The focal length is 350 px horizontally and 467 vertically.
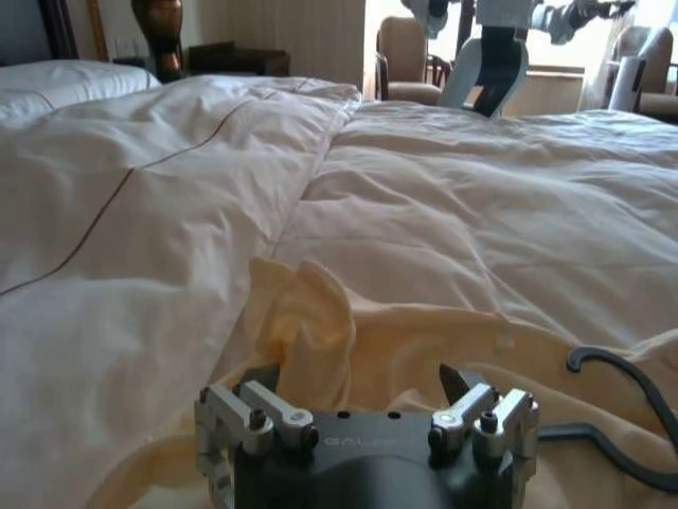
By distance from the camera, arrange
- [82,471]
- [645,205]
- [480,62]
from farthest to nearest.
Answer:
[480,62], [645,205], [82,471]

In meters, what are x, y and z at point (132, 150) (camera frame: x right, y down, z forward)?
(-0.278, -0.106, 0.448)

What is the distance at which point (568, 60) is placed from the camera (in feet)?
12.688

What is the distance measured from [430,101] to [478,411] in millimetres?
3001

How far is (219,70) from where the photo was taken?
2.105 m

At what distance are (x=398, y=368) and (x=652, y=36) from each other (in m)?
3.529

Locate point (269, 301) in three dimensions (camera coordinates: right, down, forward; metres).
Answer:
(-0.055, 0.024, 0.252)

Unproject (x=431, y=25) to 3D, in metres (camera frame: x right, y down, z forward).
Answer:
(0.316, -0.635, 1.252)

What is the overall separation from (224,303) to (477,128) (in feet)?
3.021

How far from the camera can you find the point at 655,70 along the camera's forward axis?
3.213m

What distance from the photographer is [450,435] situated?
11.8 cm

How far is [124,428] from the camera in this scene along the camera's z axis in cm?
20.4

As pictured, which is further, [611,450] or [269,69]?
[269,69]

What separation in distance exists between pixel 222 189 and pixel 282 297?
206mm

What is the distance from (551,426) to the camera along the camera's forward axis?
237mm

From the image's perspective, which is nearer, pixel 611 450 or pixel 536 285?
pixel 611 450

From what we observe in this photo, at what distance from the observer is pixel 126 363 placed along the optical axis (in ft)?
0.762

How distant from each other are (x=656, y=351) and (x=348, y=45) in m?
2.935

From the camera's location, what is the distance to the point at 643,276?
393 mm

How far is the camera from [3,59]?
1078mm

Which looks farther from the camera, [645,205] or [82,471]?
[645,205]

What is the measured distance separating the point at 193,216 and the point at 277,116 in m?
0.391

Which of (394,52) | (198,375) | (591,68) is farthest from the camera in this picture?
(591,68)
